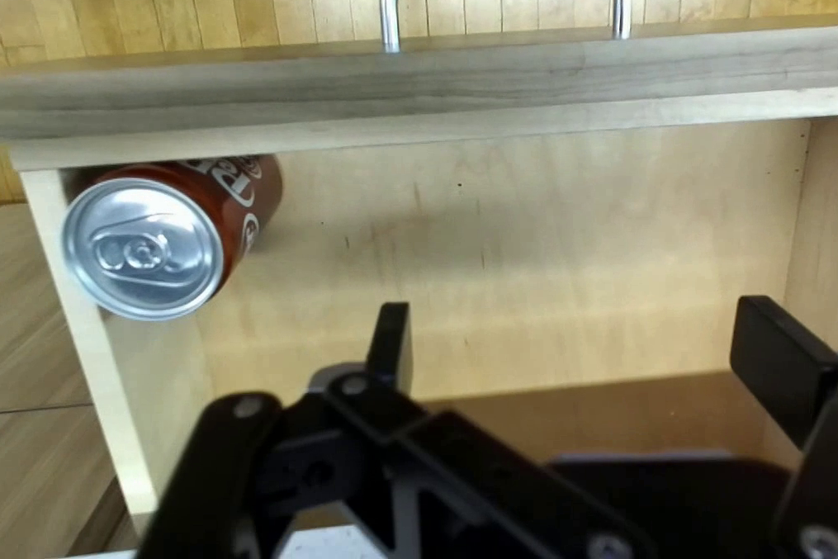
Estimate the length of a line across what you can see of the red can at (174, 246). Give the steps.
Real size ≈ 5.5 cm
Edges: (168, 162), (180, 314)
Size in the image = √((180 − 168)² + (314 − 162)²) = 152 px
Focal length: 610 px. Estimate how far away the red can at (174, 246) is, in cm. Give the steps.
Distance = focal length × real size ÷ size in the image = 610 × 5.5 ÷ 152 = 22.1 cm
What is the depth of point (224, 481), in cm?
9.1
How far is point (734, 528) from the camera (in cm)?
8.4
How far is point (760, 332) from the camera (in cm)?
14.8
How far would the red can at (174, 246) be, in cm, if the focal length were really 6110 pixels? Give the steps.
Distance = focal length × real size ÷ size in the image = 6110 × 5.5 ÷ 152 = 221.1 cm
